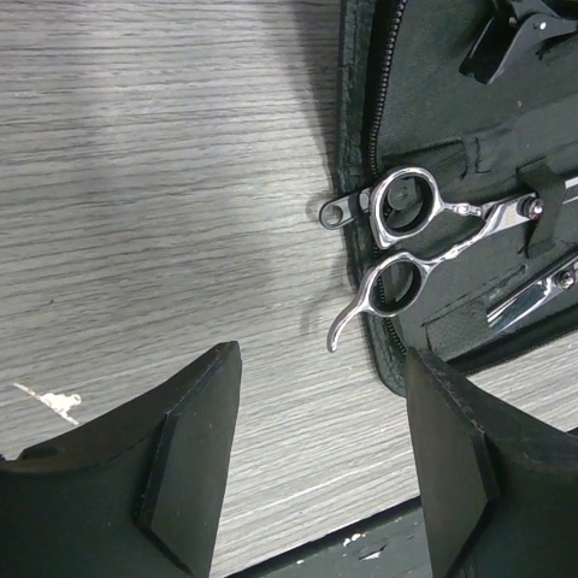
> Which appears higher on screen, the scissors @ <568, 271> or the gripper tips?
the scissors @ <568, 271>
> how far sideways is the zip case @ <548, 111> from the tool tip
0.090 m right
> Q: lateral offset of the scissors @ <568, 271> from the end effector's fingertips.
0.111 m right
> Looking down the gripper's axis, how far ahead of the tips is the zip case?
about 0.104 m
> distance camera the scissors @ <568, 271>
about 0.234 m
